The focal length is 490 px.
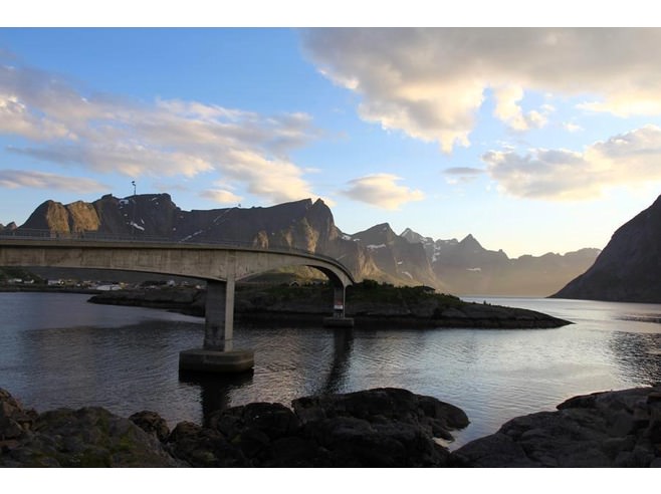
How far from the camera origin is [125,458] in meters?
18.2

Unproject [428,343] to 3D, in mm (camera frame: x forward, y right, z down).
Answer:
(72688, 14548, 14399)

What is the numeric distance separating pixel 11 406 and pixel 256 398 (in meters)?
15.9

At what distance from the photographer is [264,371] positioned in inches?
1837

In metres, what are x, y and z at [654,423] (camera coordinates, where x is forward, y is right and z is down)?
(20.64, 13.66, 7.44)

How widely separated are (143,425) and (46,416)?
482 cm

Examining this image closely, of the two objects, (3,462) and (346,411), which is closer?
(3,462)

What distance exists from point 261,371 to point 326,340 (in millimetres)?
28133

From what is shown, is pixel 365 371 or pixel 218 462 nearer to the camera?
pixel 218 462

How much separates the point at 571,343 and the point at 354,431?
68.7m

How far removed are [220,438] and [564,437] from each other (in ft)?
53.4

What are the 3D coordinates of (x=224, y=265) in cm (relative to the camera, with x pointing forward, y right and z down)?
(4756, -1030, 181)

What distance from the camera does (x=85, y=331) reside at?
75000 millimetres

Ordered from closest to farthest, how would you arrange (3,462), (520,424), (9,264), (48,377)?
(3,462) → (520,424) → (9,264) → (48,377)

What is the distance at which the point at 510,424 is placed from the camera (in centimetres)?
2564

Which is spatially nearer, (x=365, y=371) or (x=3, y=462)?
(x=3, y=462)

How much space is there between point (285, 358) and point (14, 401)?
31.2m

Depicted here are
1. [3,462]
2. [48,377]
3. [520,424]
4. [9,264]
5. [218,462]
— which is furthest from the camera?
[48,377]

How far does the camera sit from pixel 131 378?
1626 inches

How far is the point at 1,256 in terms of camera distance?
3200cm

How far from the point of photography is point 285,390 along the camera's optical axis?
3900cm

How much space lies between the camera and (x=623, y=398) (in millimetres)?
27656

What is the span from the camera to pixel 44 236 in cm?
3403
